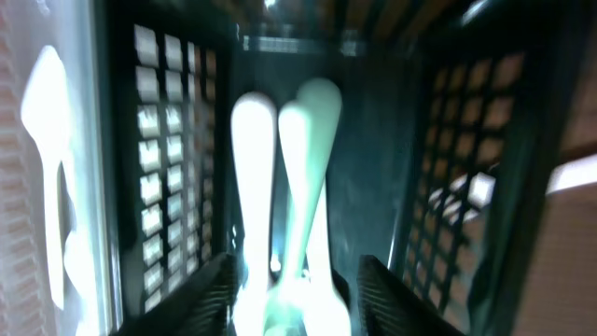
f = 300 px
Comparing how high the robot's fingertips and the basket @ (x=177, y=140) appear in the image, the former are lower.
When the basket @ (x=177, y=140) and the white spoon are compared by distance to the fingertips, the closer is the basket.
